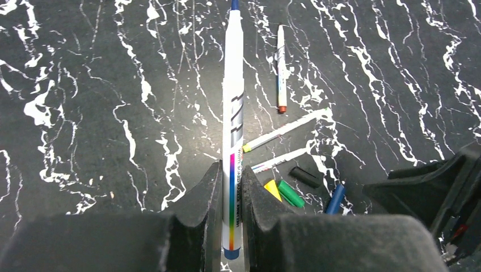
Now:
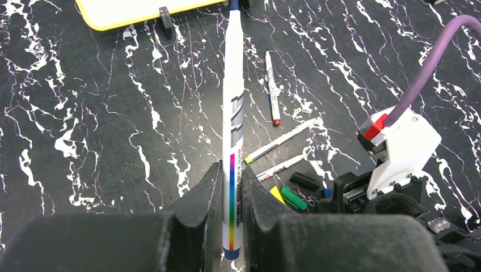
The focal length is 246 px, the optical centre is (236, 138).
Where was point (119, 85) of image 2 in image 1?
[105, 46]
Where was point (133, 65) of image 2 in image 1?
[123, 23]
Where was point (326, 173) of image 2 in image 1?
[328, 170]
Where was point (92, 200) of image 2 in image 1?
[67, 177]
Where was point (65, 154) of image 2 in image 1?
[37, 122]
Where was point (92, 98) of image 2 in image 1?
[72, 58]
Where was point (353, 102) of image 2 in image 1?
[366, 95]
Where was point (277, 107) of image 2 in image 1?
[284, 91]
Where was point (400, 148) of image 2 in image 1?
moved
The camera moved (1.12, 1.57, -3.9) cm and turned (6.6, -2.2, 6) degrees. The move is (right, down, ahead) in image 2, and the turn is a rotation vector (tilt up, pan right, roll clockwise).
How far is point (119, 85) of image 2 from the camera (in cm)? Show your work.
Same point in image 1: (105, 46)
Lens distortion: small
Corrected for the turn = (105, 46) rotated by (-6.6, 2.2, -6) degrees = (114, 91)
Parallax in y = 91 - 85 = 6 px, too small to triangulate
Depth: about 36.8 cm
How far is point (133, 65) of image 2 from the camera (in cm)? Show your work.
Same point in image 1: (123, 23)
Lens distortion: small
Corrected for the turn = (123, 23) rotated by (-6.6, 2.2, -6) degrees = (129, 68)
Parallax in x = 129 - 133 = -4 px, too small to triangulate
Depth: about 37.9 cm
